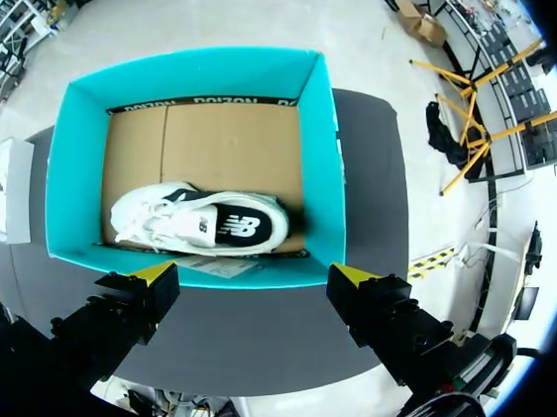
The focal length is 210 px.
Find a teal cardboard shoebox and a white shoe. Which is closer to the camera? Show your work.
Teal cardboard shoebox: at (216, 119), depth ≈ 36.3 cm
White shoe: at (169, 216), depth ≈ 26.6 cm
Depths: 26.6 < 36.3
Closer to the camera: white shoe
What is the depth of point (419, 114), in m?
1.22
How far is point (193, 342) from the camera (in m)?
0.33
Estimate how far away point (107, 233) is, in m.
0.34
